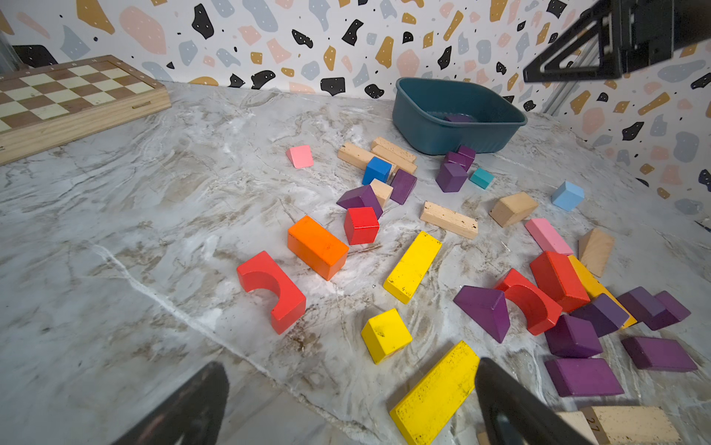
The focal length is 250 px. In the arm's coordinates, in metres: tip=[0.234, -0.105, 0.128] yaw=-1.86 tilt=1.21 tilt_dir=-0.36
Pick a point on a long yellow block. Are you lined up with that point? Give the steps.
Long yellow block: pixel (430, 404)
Where the gripper would land, going straight down: (320, 417)
Offset right in the image ≈ 0.079 m
Offset up in the image ≈ 0.008 m
Image right, in the arm's axes = (cos(yaw), sin(yaw)) = (cos(-1.86), sin(-1.86)) = (-0.285, -0.958)
Image up, in the arm's axes = (-sin(yaw), cos(yaw)) = (0.958, -0.285)
Move = offset right × image right + offset up × image up = 0.079 × (-0.285, -0.958) + 0.008 × (0.958, -0.285) = (-0.015, -0.078) m
Goal = tip + move = (0.234, -0.105) + (-0.015, -0.078) = (0.219, -0.183) m
Distance to move = √((-0.015)² + (-0.078)²) = 0.079 m
Lined up (within 0.02 m)? 0.079 ≥ 0.02, so no
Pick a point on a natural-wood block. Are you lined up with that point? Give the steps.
Natural-wood block: pixel (596, 244)
Where the gripper would land, going straight down: (320, 417)
Offset right in the image ≈ 0.366 m
Offset up in the image ≈ 0.192 m
Image right, in the arm's axes = (cos(yaw), sin(yaw)) = (cos(-1.86), sin(-1.86)) = (-0.285, -0.958)
Image up, in the arm's axes = (-sin(yaw), cos(yaw)) = (0.958, -0.285)
Move = offset right × image right + offset up × image up = 0.366 × (-0.285, -0.958) + 0.192 × (0.958, -0.285) = (0.080, -0.405) m
Goal = tip + move = (0.234, -0.105) + (0.080, -0.405) = (0.314, -0.510) m
Distance to move = √(0.080² + (-0.405)²) = 0.413 m
Lined up (within 0.02 m)? 0.413 ≥ 0.02, so no
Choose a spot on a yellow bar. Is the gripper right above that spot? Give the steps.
Yellow bar: pixel (593, 288)
Where the gripper would land, going straight down: (320, 417)
Offset right in the image ≈ 0.313 m
Offset up in the image ≈ 0.125 m
Image right, in the arm's axes = (cos(yaw), sin(yaw)) = (cos(-1.86), sin(-1.86)) = (-0.285, -0.958)
Image up, in the arm's axes = (-sin(yaw), cos(yaw)) = (0.958, -0.285)
Move = offset right × image right + offset up × image up = 0.313 × (-0.285, -0.958) + 0.125 × (0.958, -0.285) = (0.031, -0.335) m
Goal = tip + move = (0.234, -0.105) + (0.031, -0.335) = (0.265, -0.440) m
Distance to move = √(0.031² + (-0.335)²) = 0.336 m
Lined up (within 0.02 m)? 0.336 ≥ 0.02, so no
